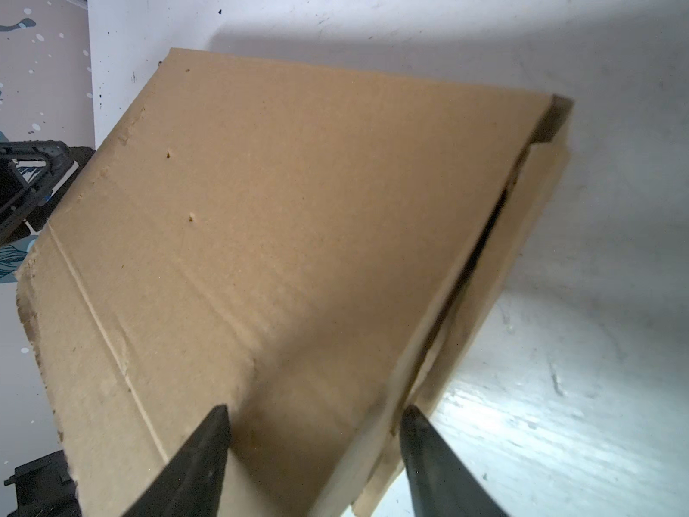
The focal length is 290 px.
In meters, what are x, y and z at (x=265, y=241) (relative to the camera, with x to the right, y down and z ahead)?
(-0.031, -0.006, 0.111)

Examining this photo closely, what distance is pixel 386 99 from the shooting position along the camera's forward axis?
0.11m

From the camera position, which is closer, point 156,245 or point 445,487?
point 445,487

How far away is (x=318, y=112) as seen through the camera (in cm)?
11.9

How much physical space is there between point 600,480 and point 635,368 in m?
0.05

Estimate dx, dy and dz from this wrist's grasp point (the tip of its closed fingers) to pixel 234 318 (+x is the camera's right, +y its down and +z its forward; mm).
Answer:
(-32, -28, 14)

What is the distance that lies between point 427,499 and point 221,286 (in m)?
0.09

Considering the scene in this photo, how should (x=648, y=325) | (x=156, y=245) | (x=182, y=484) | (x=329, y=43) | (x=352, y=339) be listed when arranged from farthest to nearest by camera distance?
(x=329, y=43)
(x=156, y=245)
(x=648, y=325)
(x=352, y=339)
(x=182, y=484)

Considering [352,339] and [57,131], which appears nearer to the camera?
[352,339]

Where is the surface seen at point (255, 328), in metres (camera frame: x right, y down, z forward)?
(-0.033, 0.024, 0.104)

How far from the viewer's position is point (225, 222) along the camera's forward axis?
12.3 cm

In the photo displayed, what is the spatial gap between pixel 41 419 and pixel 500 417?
0.83 meters

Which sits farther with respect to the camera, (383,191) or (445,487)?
(383,191)

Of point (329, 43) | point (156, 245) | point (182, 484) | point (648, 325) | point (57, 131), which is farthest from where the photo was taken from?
point (57, 131)

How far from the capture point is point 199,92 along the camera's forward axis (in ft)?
0.56

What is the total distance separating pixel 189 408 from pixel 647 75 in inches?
7.91

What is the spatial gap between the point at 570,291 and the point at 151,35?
1.610 feet

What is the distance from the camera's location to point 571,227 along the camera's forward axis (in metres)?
0.13

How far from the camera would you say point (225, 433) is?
3.40 inches

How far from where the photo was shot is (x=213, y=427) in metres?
0.08

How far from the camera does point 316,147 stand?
0.373 feet

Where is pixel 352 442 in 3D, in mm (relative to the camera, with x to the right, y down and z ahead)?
(2, 49, 84)

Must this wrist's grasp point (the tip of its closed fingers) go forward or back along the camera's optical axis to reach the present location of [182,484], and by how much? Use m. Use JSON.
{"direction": "back", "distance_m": 0.034}

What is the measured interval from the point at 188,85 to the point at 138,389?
17.2cm

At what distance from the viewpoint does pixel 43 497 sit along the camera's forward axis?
304mm

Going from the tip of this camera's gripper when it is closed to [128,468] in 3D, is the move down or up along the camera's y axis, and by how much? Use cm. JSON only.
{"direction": "down", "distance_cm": 3.2}

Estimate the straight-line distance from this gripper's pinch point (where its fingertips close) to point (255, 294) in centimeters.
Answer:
4.5
